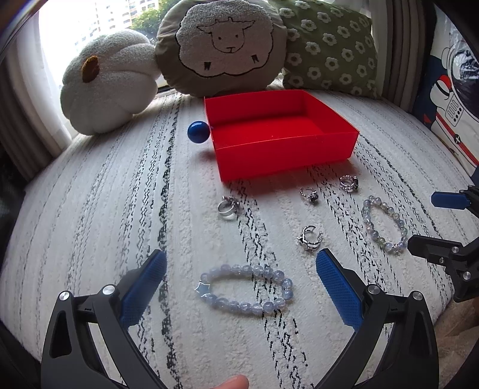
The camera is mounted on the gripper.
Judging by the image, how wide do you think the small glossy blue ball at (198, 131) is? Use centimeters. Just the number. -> 3.3
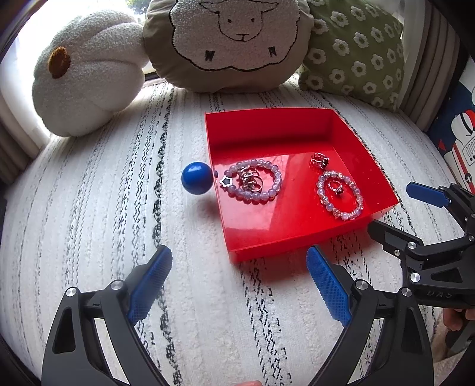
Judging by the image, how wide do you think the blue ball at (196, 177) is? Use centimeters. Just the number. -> 3.2
